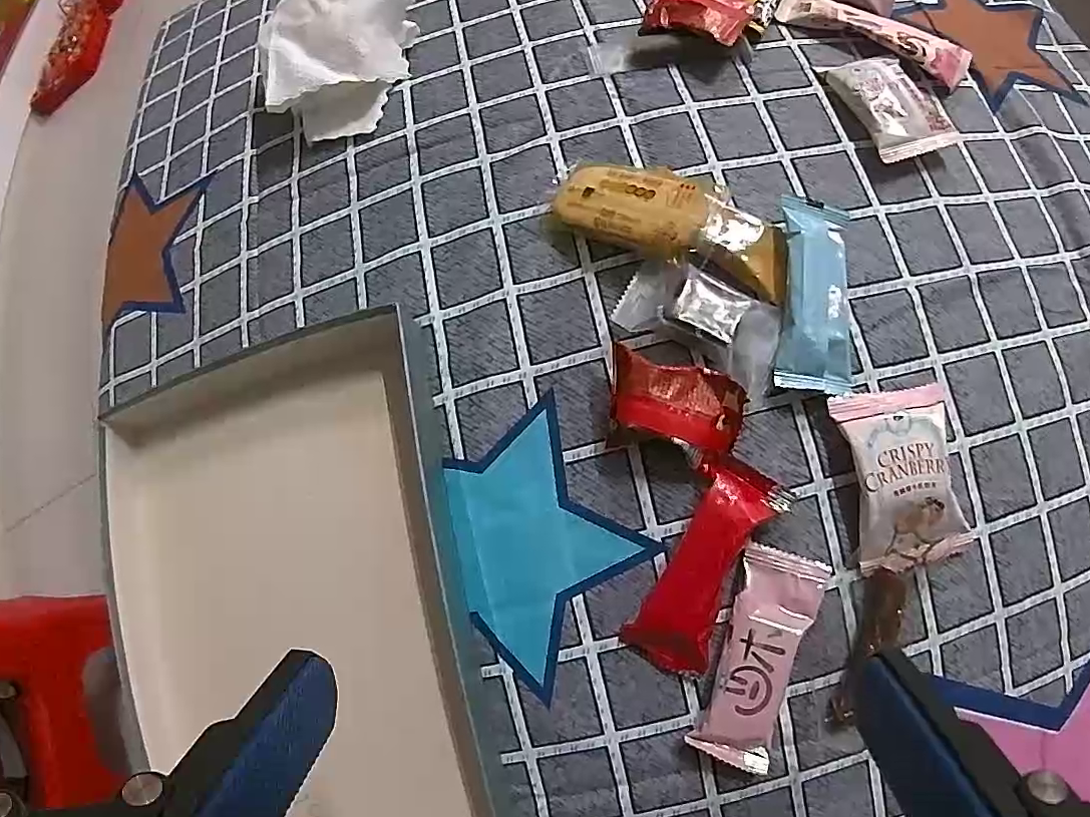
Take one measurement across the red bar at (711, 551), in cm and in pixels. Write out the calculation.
Real size ≈ 9.8 cm
Edge pixels: (654, 666), (753, 468)
Size in pixels = √((753 - 654)² + (666 - 468)²) = 221 px
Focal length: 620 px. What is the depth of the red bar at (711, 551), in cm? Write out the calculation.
Distance = focal length × real size / size in pixels = 620 × 9.8 / 221 = 27.5 cm
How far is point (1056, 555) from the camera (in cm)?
25.4
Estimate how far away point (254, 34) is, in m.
0.351
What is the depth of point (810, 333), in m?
0.263
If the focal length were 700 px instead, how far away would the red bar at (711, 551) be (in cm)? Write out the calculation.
Distance = focal length × real size / size in pixels = 700 × 9.8 / 221 = 31.0 cm
